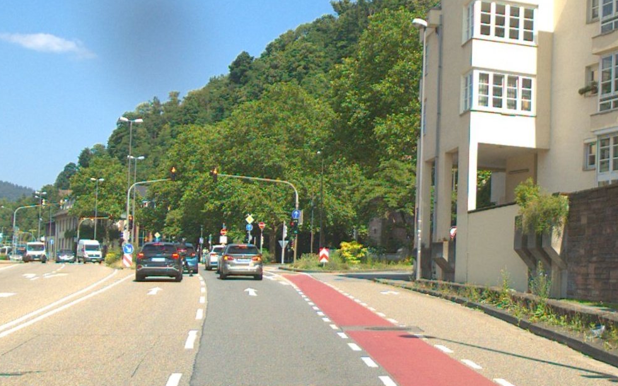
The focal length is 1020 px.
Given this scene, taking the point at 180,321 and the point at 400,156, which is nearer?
the point at 180,321

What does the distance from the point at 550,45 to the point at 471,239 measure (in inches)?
334

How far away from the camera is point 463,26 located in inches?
1635

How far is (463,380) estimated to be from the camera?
37.3ft

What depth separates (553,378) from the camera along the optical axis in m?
11.7

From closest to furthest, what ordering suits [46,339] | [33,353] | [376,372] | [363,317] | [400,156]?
[376,372] < [33,353] < [46,339] < [363,317] < [400,156]

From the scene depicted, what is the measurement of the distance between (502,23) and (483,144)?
256 inches

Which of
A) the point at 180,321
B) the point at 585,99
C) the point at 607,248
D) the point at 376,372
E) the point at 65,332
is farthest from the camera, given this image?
the point at 585,99

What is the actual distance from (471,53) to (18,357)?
29.5 metres

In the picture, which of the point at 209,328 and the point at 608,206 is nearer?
the point at 209,328

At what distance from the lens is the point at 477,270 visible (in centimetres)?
3780

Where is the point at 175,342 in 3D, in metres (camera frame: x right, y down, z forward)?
(-2.05, 2.19, 15.60)

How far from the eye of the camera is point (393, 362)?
42.9 feet

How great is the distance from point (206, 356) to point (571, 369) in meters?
4.75

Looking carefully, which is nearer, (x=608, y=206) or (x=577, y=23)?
(x=608, y=206)

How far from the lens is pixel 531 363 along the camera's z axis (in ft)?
43.3

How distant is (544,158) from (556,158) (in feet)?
2.50

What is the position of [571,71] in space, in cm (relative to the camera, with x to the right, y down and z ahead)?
(1030, -453, 3994)

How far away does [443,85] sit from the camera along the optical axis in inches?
1739

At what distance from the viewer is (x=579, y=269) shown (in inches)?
1117

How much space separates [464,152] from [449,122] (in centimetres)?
273

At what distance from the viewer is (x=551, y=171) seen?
40.6m

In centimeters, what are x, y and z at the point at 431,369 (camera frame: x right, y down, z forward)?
(149, 204, 1227)
